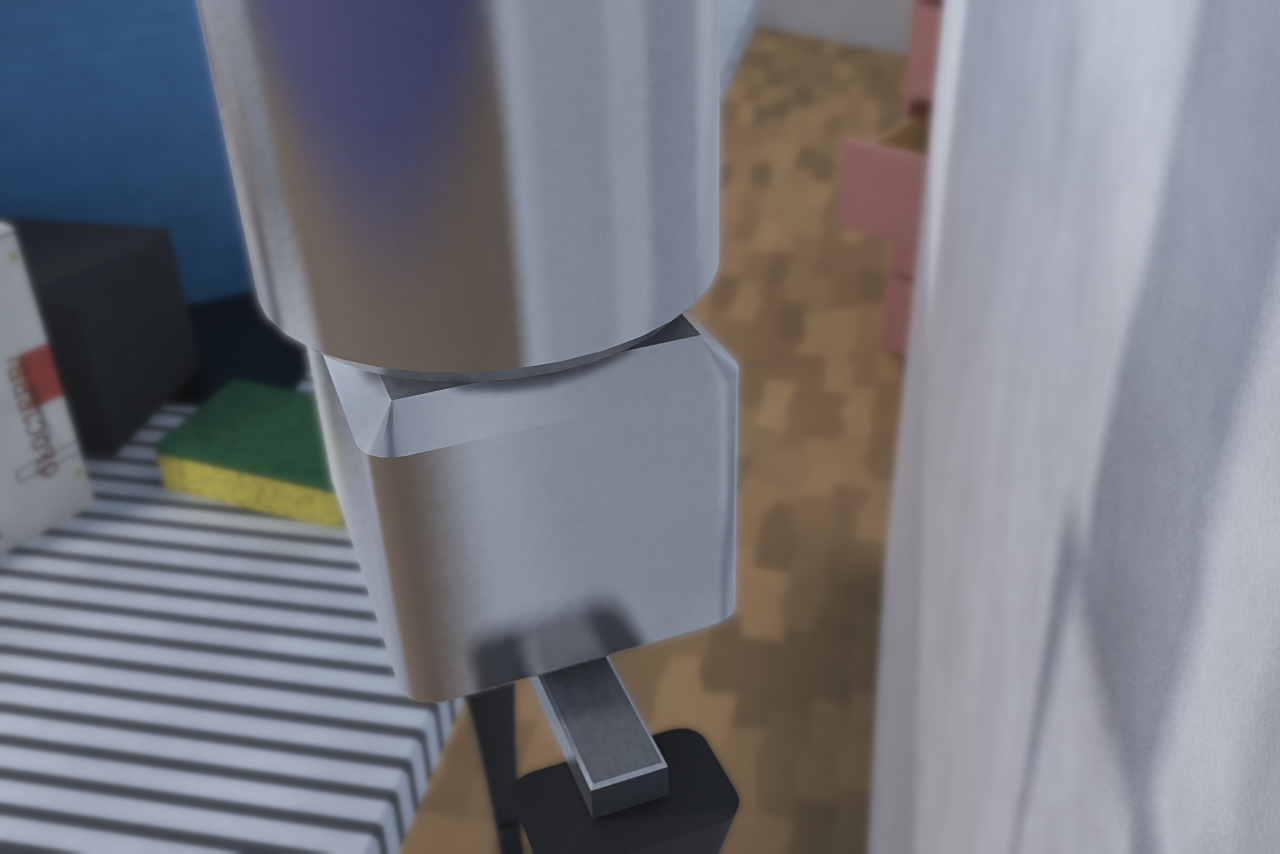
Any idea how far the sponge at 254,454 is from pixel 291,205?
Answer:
51.0 cm
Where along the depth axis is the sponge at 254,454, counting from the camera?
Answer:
62.6 cm
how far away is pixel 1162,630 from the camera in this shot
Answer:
18.6 cm
